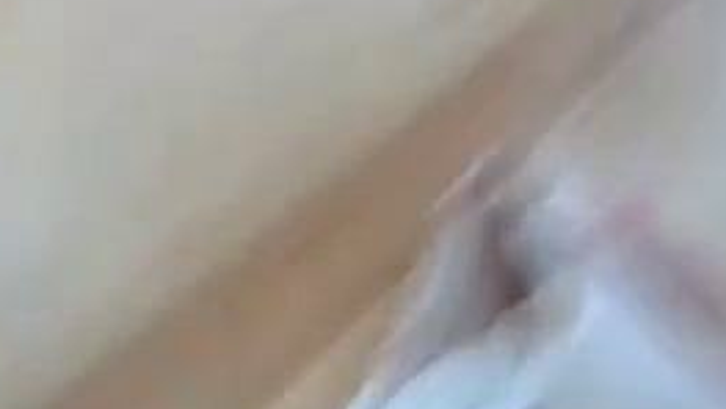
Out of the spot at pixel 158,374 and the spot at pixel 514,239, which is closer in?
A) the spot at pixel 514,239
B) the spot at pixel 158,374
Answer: B) the spot at pixel 158,374
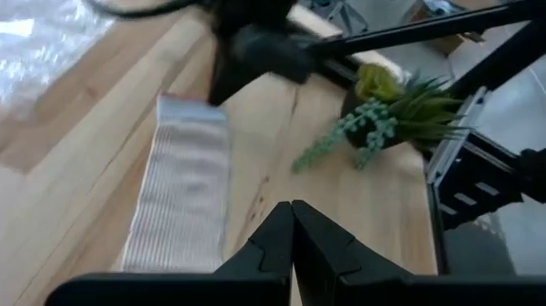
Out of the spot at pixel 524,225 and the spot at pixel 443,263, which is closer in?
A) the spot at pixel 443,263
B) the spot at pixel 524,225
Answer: A) the spot at pixel 443,263
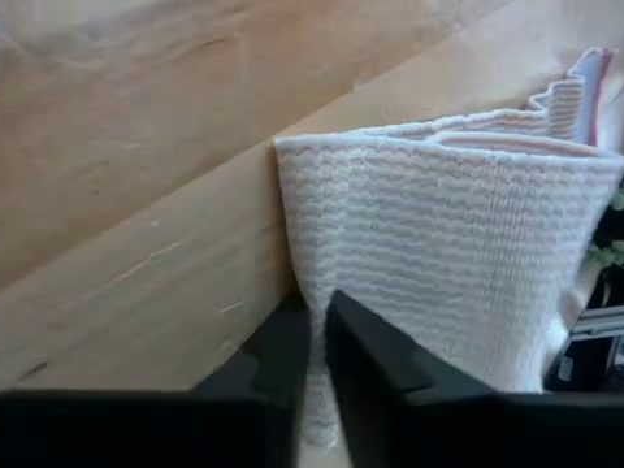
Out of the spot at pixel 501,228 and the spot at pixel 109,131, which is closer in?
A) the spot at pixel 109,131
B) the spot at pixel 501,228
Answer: A) the spot at pixel 109,131
